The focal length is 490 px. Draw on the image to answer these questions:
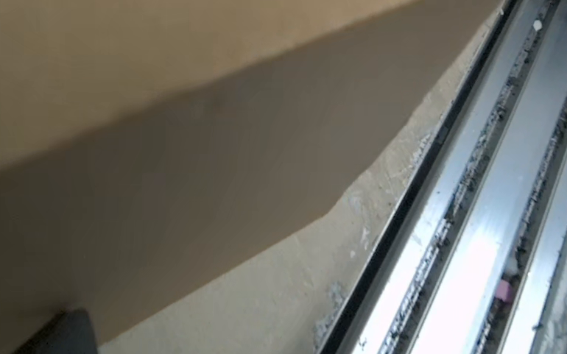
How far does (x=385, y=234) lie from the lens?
209 millimetres

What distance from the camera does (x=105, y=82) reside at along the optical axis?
0.05m

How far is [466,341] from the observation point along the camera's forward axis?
19.9 cm

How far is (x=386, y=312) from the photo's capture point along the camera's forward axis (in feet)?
0.65

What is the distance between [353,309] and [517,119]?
0.388ft

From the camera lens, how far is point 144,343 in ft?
0.60

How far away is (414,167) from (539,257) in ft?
0.20

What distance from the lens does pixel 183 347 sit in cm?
18.5

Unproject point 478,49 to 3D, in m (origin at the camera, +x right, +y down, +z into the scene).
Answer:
(0.102, -0.062, 0.245)

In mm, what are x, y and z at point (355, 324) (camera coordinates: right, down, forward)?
(27, 48, 196)

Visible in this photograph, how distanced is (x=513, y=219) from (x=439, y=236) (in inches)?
1.45

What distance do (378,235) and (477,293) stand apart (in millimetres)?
44

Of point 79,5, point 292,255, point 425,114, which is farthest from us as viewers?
point 425,114

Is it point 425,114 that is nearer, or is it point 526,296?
point 526,296

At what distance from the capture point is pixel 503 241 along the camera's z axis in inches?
8.40

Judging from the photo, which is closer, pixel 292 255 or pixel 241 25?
pixel 241 25

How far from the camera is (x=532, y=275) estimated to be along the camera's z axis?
209 mm

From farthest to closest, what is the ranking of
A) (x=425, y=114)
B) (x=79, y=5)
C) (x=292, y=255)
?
(x=425, y=114) > (x=292, y=255) > (x=79, y=5)

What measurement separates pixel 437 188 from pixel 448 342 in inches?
2.19

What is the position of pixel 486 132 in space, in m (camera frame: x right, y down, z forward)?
(0.097, -0.020, 0.230)

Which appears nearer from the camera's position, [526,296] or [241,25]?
[241,25]

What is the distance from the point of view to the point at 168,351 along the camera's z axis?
0.603 feet

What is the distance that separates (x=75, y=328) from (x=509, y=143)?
0.20 metres
